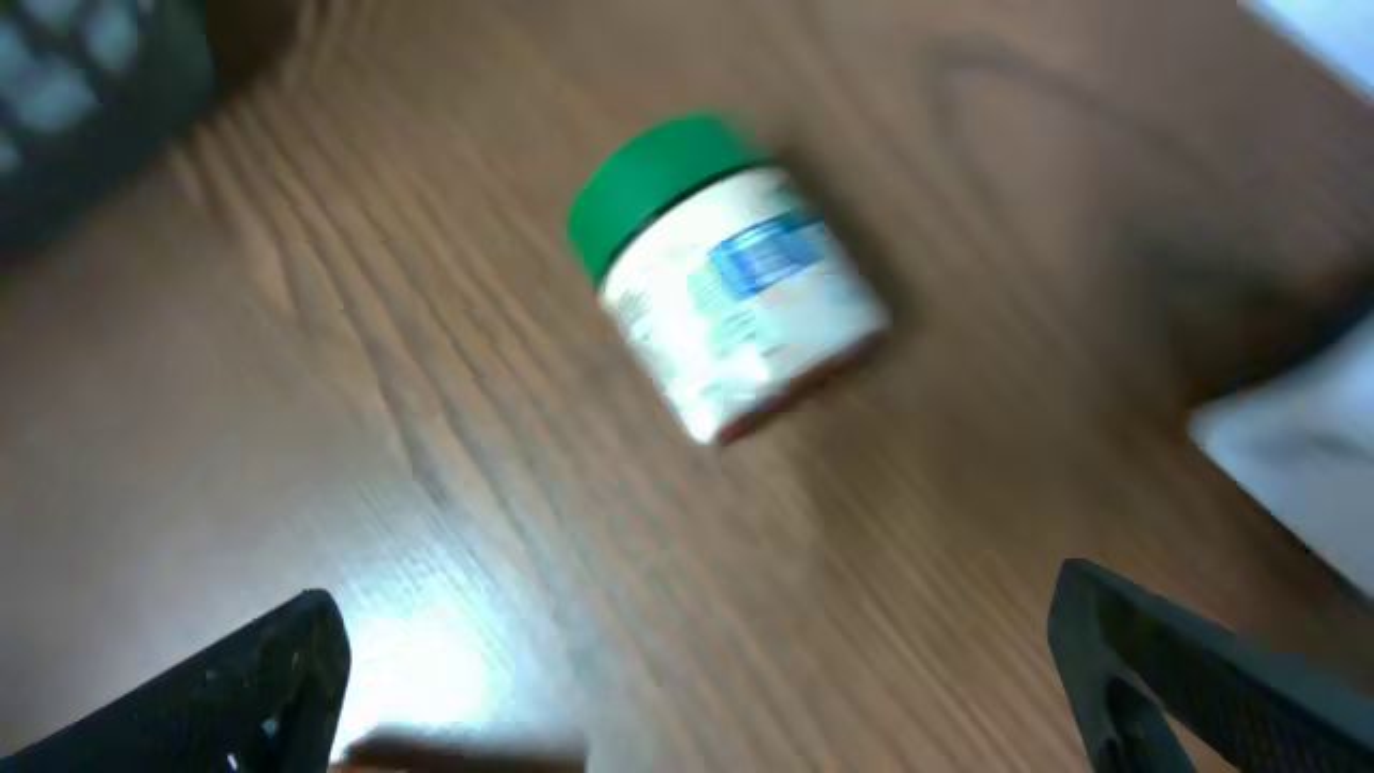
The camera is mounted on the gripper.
**How wide do my fingers need to spread to hold the container at column 741, row 303? (in centimeters) No need to be exact.**
7

**Along the viewing direction, how far away is the container at column 741, row 303? (in centimeters) No need to be exact.**
19

